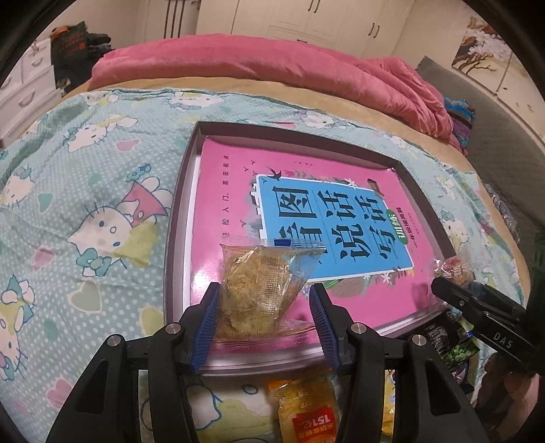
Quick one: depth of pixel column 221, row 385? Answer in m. Around 0.104 meters
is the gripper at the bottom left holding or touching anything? Its black fingers are around the clear bag of brownish contents and look to be gripping it.
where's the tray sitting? It's on the bed, on top of the patterned bedspread.
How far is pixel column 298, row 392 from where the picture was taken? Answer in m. Around 0.094 meters
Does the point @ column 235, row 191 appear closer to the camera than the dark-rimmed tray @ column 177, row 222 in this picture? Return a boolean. False
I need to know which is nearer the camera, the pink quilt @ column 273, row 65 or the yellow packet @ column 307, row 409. The yellow packet
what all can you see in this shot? A tray with a pink and blue printed surface, a clear bag of brownish food, some other snack packets, a cartoon-print bedspread, a rolled pink blanket, cabinets and black grippers.
